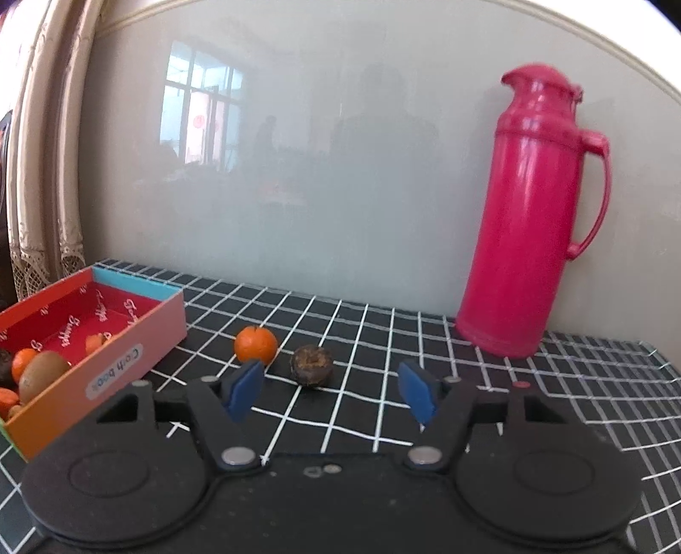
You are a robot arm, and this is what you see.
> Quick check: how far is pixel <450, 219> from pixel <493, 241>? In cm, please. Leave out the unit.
9.4
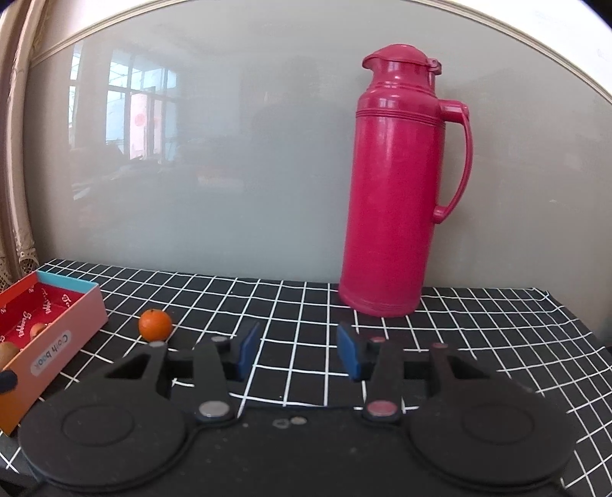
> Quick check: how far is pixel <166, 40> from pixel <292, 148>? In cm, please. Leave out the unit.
33.6
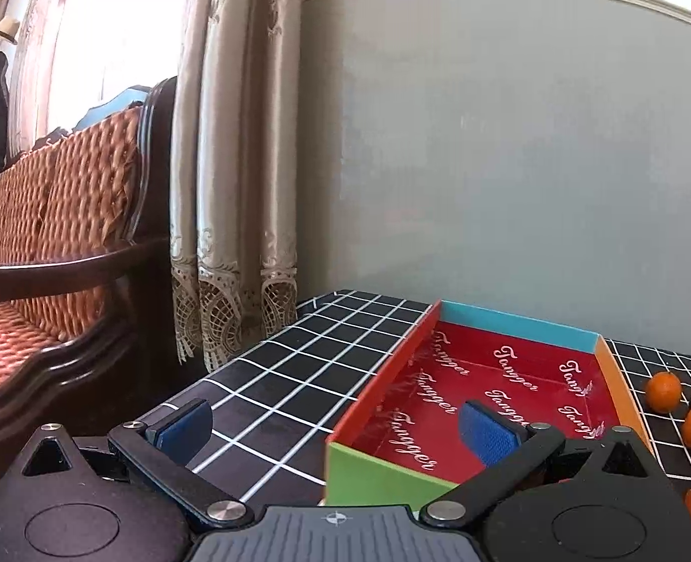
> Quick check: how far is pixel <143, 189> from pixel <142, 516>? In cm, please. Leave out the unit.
67.8
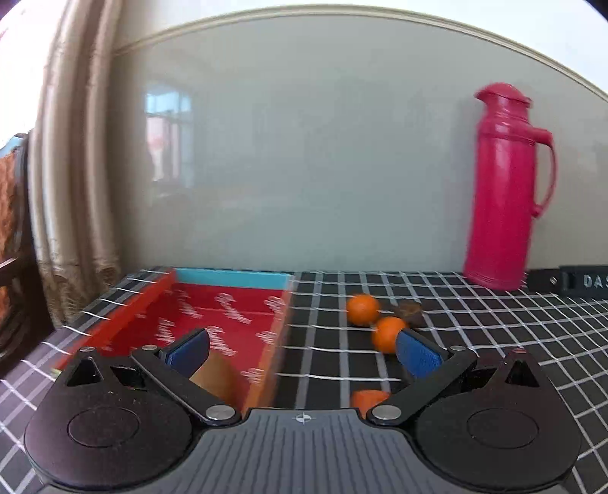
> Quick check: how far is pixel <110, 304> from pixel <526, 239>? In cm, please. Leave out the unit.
73.8
